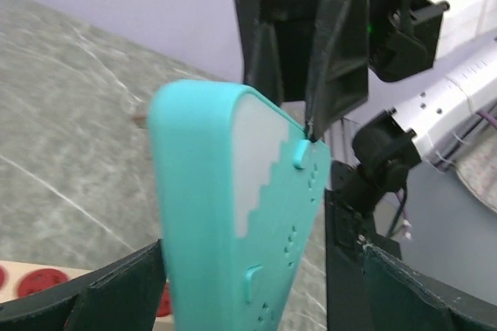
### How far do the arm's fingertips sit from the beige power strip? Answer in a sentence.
From the end effector fingertips to the beige power strip it is 23 cm.

